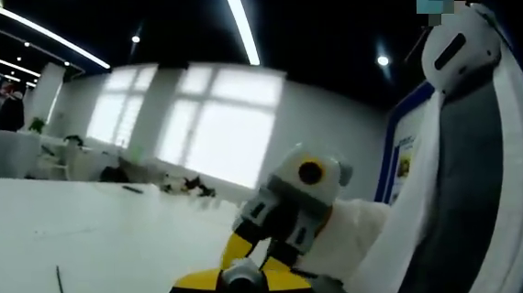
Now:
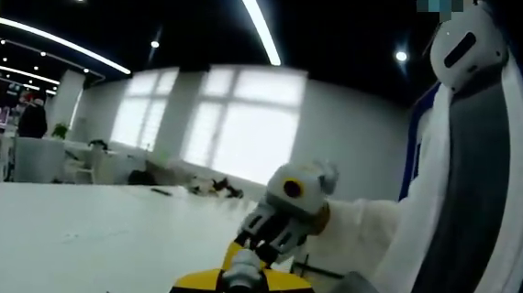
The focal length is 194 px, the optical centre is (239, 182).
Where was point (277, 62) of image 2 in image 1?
[256, 62]
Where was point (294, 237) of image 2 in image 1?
moved
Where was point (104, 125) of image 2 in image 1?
[80, 121]
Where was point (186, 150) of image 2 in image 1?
[161, 148]
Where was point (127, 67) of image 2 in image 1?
[107, 61]
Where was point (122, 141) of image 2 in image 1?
[97, 137]
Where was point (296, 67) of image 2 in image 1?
[275, 67]
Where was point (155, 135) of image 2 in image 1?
[130, 132]
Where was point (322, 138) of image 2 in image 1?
[297, 139]
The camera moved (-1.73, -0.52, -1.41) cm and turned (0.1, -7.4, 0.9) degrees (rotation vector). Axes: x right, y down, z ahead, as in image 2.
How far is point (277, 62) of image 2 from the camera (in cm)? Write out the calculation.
Match in image 1: (256, 62)
Lens distortion: too large to triangulate
Depth: about 206.1 cm
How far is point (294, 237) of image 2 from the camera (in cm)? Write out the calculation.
Match in image 1: it moved, so can't triangulate
Depth: about 23.0 cm
